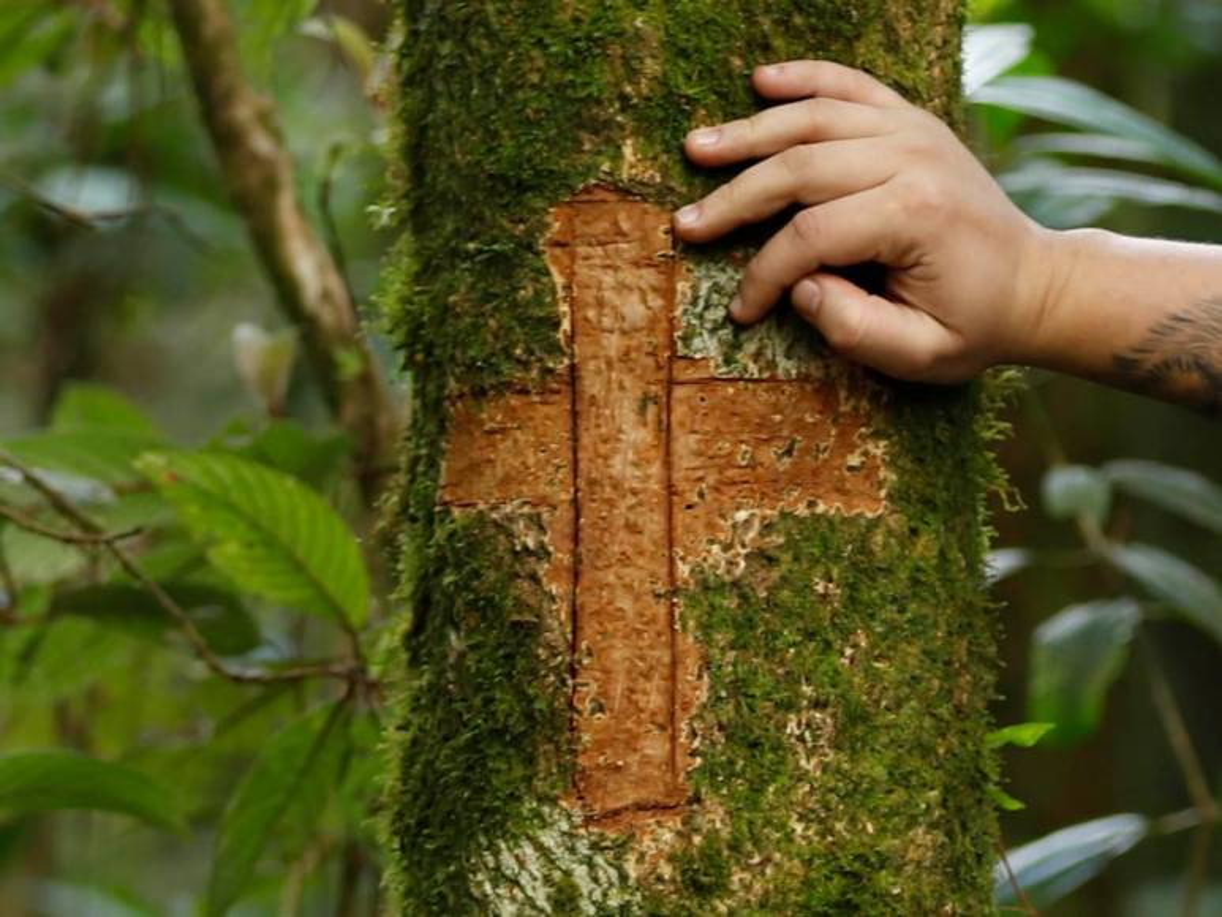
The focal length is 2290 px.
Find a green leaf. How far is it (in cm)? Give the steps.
Location: (266, 532)
Endpoints: (152, 454), (367, 603)
Span in pixels = √((367 - 152)² + (603 - 454)²) = 262 px
Physical span ≈ 13.0 cm
Distance = focal length × physical span / span in pixels = 2290 × 13.0 / 262 = 113.6 cm
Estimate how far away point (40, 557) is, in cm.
126.8
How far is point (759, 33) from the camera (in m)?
0.857
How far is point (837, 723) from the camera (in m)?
0.836
